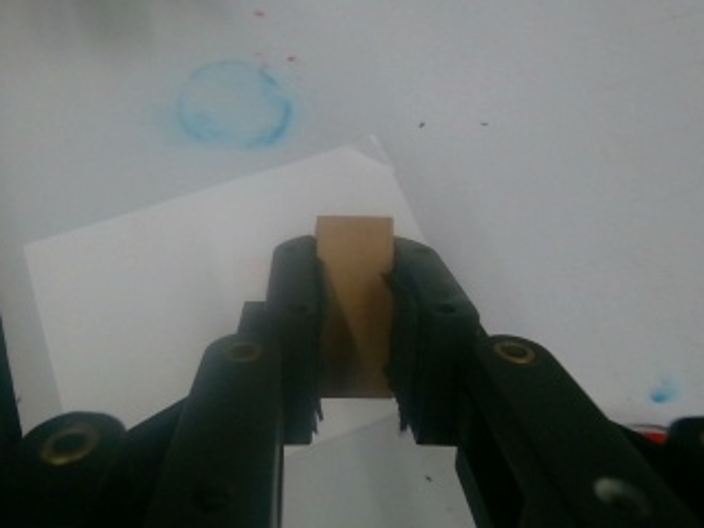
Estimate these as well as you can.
Distance from camera to the surface at (419, 161): does it exceed 30 centimetres?
Answer: No
At what distance from the camera does the surface at (427, 460) appear?
Answer: Approx. 17.0 centimetres
Camera distance of the surface at (443, 425)?
Answer: Approx. 8.1 centimetres
Is the surface at (170, 421) further back in the scene than the surface at (95, 159)?
Answer: No
So how far away from us is the surface at (25, 174) in this picture?
Answer: Approx. 17.6 centimetres
I want to know how far the surface at (357, 502) is from the camera.
Answer: Approx. 16.2 centimetres
Between the surface at (95, 159) and the surface at (443, 425), what's the distance?
Answer: Approx. 17.0 centimetres
